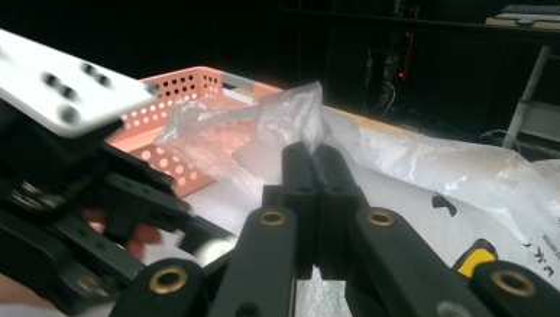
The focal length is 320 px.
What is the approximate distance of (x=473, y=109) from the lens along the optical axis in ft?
5.21

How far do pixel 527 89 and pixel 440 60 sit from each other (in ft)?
1.53

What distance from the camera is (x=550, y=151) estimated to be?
1.37m

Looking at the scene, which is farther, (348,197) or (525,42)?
(525,42)

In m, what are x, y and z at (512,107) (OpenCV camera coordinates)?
(1.070, -0.233, 1.424)

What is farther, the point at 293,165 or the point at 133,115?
the point at 133,115

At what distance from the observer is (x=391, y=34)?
177.0 centimetres

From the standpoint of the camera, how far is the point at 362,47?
1.66 metres

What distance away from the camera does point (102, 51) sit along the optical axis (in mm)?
941

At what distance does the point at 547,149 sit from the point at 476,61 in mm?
512

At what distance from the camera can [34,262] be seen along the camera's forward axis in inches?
4.75

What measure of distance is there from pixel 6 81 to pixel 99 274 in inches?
3.22

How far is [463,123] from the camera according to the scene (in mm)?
1657

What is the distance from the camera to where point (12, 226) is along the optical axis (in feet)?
0.40

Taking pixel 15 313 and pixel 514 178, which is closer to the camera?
pixel 15 313

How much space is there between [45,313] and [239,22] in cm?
125.1

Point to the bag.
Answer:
(295,112)

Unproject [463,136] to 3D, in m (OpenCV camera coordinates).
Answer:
(0.975, -0.115, 1.653)
